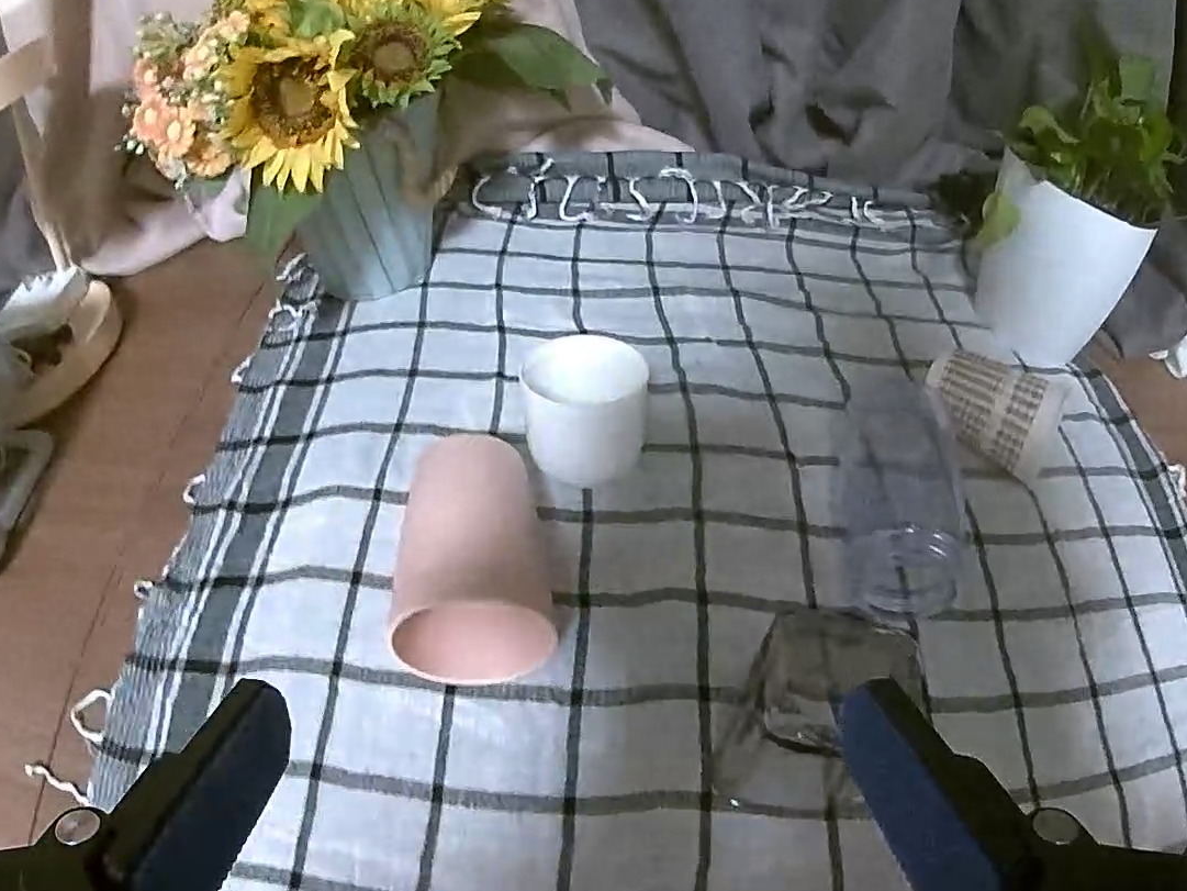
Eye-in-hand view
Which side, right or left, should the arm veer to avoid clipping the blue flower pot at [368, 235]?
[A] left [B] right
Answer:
B
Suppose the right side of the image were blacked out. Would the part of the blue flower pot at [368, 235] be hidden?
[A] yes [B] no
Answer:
B
